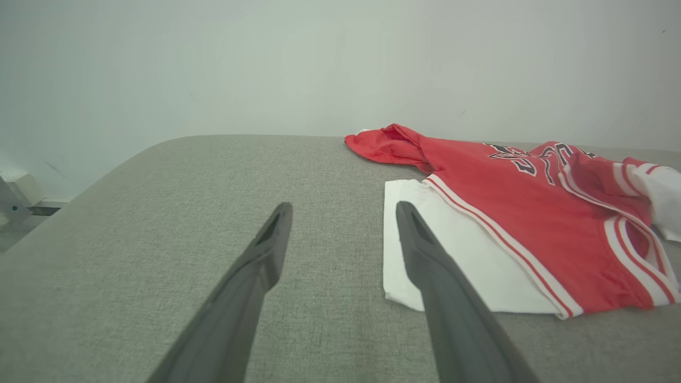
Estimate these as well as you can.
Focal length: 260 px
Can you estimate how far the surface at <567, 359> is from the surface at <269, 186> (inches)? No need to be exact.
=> 11 inches.
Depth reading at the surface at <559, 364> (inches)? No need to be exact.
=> 6 inches.
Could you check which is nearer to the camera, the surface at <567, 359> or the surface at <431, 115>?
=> The surface at <567, 359>.
